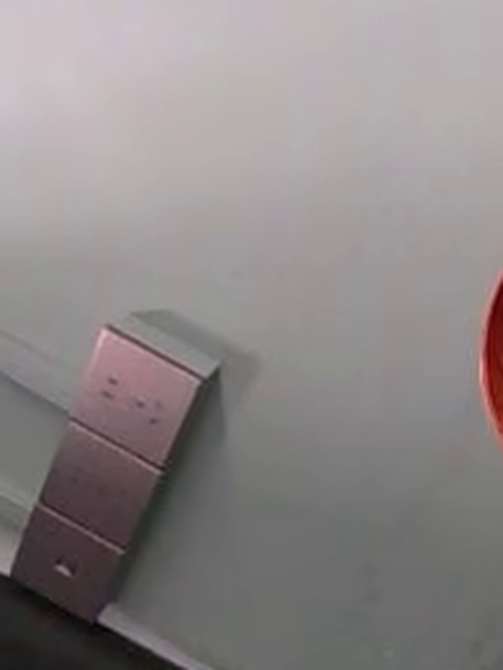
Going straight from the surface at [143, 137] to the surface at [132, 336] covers 0.14 m.
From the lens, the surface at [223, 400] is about 0.80 m away.
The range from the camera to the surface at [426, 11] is 0.67 m.
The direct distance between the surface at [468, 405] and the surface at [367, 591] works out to 0.19 m.
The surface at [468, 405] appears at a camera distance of 0.74 m.
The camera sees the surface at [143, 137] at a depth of 0.75 m.
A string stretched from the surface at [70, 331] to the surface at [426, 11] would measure 0.36 m.
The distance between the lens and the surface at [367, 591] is 0.81 m.
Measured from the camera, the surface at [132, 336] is 0.77 m away.
